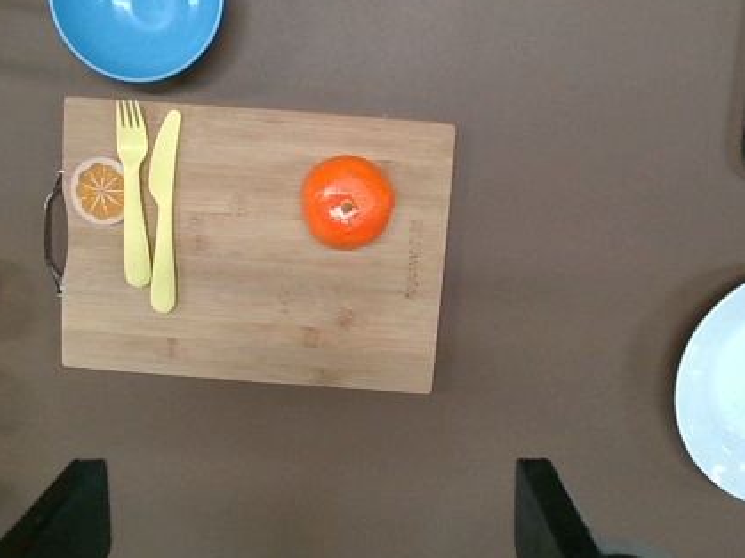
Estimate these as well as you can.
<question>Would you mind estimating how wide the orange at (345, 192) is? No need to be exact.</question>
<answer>71 mm</answer>
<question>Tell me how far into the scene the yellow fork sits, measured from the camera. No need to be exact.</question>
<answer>576 mm</answer>
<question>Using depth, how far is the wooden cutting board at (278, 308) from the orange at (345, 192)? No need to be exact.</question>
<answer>135 mm</answer>
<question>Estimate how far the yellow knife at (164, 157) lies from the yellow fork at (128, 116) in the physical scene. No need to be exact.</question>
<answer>45 mm</answer>
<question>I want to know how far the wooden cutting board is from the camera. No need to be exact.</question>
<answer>602 mm</answer>
